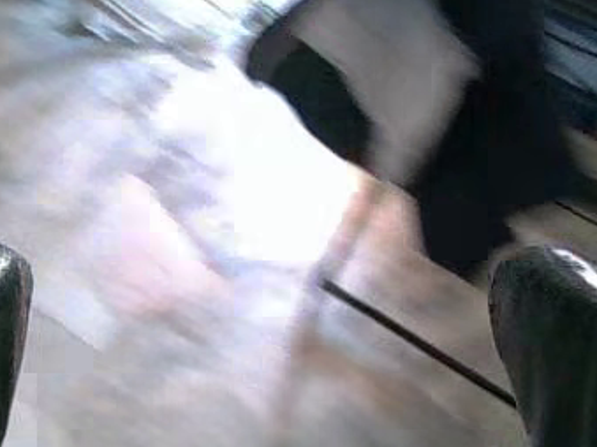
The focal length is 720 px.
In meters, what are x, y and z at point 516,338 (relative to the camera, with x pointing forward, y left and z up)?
(0.100, -0.029, -0.015)

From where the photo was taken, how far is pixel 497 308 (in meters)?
0.108

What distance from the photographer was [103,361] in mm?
1025

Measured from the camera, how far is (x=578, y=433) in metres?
0.085

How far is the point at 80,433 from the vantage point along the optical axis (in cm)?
92.6

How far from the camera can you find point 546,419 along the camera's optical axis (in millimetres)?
91

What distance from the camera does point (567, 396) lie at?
0.087 meters

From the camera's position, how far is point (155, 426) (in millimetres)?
967

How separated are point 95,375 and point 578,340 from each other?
995 millimetres

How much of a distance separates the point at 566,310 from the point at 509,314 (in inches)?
0.56

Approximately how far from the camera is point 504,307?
105 mm

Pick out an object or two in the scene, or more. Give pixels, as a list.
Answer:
- thin-legged drying rack [471,73]

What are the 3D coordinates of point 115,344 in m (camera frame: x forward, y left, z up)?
(1.059, 0.280, -0.184)
